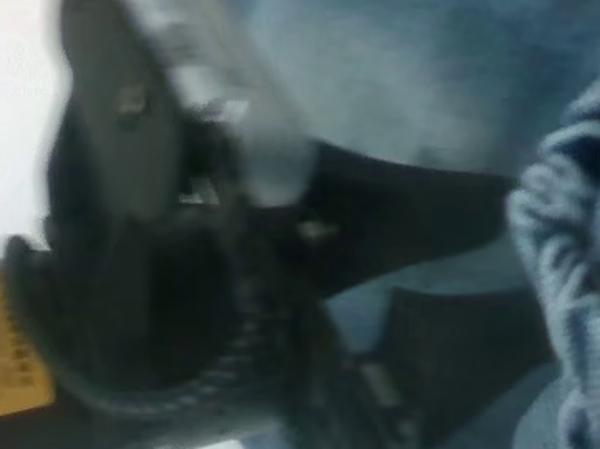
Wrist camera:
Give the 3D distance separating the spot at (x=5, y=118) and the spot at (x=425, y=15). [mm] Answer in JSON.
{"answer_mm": 419}
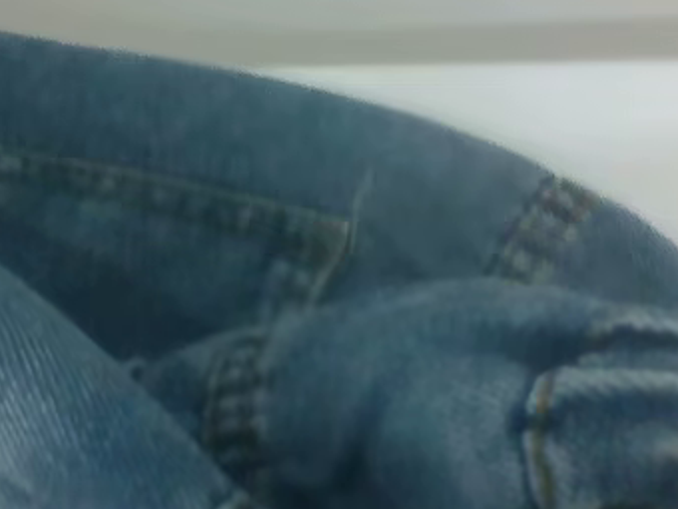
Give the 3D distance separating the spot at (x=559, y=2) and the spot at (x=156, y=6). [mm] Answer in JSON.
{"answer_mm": 120}
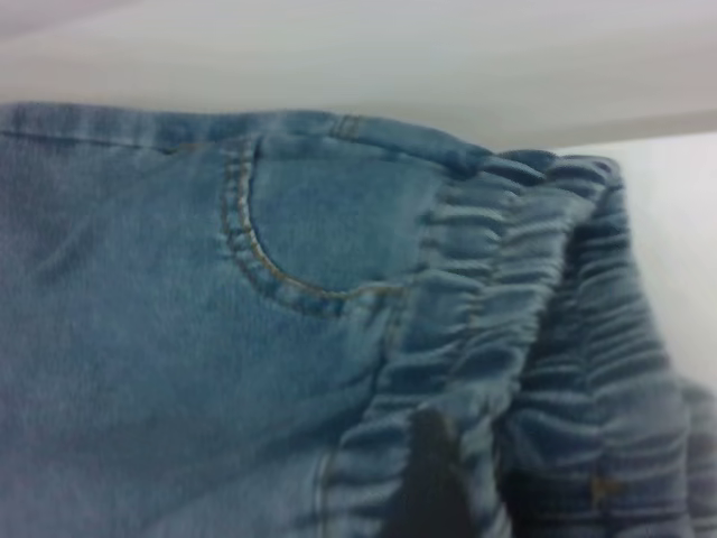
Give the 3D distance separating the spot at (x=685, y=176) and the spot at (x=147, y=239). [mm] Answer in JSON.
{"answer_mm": 208}
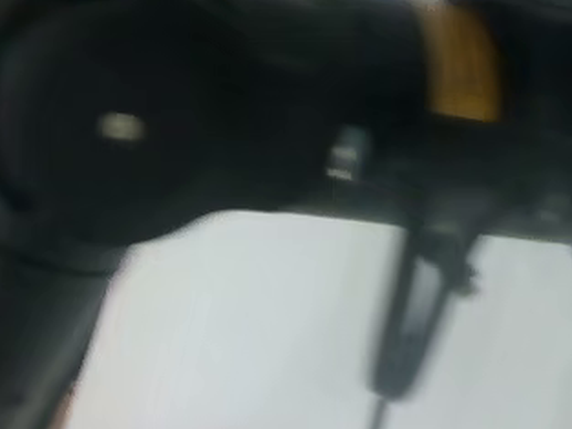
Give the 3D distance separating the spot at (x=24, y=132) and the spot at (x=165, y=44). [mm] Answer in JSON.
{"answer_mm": 37}
